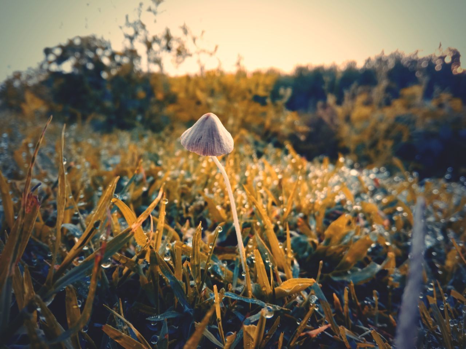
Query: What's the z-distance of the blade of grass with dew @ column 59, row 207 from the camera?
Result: Around 12.0 centimeters.
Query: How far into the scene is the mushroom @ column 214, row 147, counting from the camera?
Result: Around 12.2 centimeters.
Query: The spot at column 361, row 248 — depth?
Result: Around 17.7 centimeters.
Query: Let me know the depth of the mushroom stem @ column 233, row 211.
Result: Around 12.9 centimeters.
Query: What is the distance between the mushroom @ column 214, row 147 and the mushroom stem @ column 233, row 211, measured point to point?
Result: Around 2.9 centimeters.
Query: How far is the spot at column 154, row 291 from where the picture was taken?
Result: Around 13.7 centimeters.
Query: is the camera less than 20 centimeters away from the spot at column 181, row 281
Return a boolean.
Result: True
